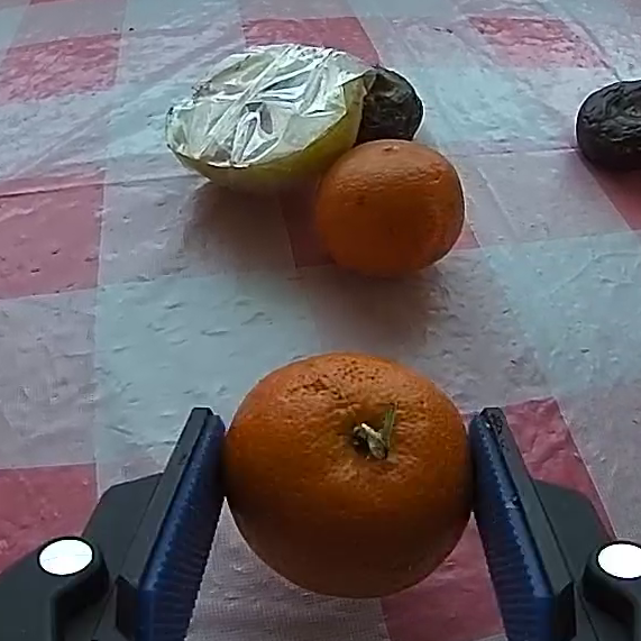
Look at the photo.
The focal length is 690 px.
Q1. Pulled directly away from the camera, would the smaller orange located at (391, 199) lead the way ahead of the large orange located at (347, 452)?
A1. yes

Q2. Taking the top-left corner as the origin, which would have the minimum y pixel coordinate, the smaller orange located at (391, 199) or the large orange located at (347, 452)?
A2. the smaller orange

